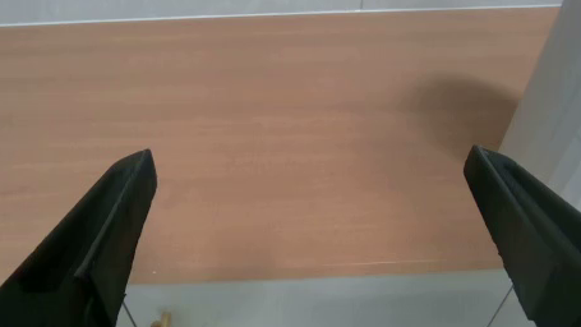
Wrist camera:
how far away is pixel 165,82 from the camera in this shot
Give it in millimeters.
That's 590 millimeters.

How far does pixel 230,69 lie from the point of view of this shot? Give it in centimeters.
About 62.0 centimeters from the camera.

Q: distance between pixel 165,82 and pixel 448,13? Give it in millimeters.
Looks like 547 millimeters.

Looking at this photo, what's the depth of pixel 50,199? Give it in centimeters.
The depth is 41.2 centimeters.

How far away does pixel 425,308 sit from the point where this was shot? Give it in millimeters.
That's 413 millimeters.

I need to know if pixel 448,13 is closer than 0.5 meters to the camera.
No

